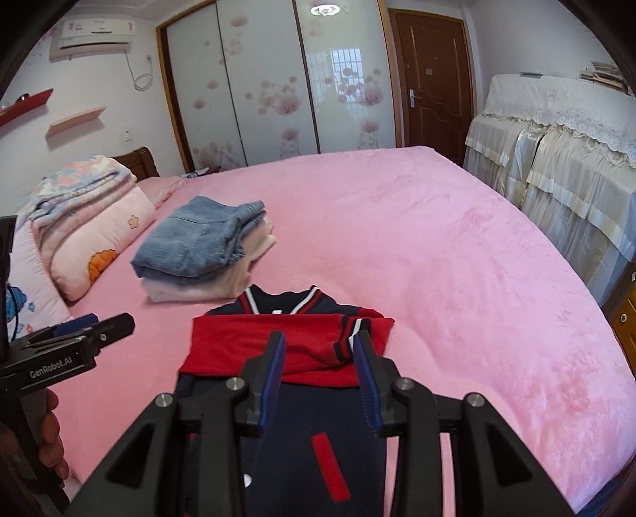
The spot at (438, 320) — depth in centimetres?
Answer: 33.7 cm.
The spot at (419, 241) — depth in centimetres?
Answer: 50.1 cm.
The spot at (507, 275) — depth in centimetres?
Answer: 36.4 cm.
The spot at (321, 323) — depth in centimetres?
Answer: 35.1 cm.
